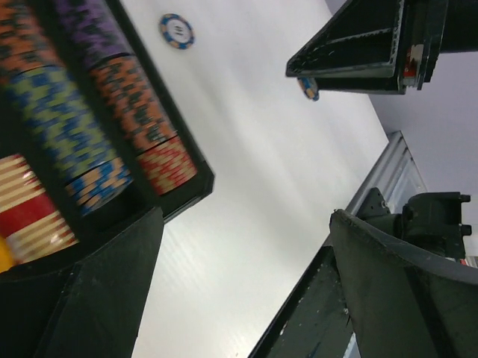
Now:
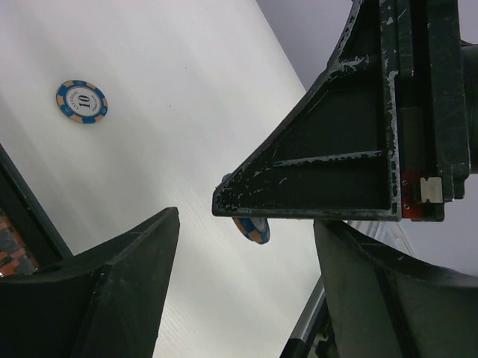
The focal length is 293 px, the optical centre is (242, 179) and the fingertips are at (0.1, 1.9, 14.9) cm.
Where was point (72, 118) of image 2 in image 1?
[171, 44]
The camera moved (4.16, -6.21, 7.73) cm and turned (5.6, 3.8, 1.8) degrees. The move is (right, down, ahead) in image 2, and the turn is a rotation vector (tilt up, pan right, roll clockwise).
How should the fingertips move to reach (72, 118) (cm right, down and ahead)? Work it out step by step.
Match in image 1: (171, 44)
Lens distortion: small
Corrected for the turn = (171, 44) rotated by (-5.6, -3.8, -1.8) degrees = (150, 78)
Shift in x = 150 - 72 = 78 px
Pixels from centre = 150 - 242 = -92 px
Depth = (focal length × move right - pixels from centre × move ahead) / shift = (293 × 4.16 - (-92) × 7.73) / 78 = (1218.88 - (-711.16)) / 78 = 1930.04 / 78 = 24.7 cm
Right of the camera ≈ -14.6 cm
Down from the camera ≈ -5.2 cm
Offset = (right, down, depth) - fingertips = (-14.6, -5.2, 24.7) - (0.1, 1.9, 14.9) = (-14.7, -7.1, 9.8) cm
Would closing now pinch that exact spot? no
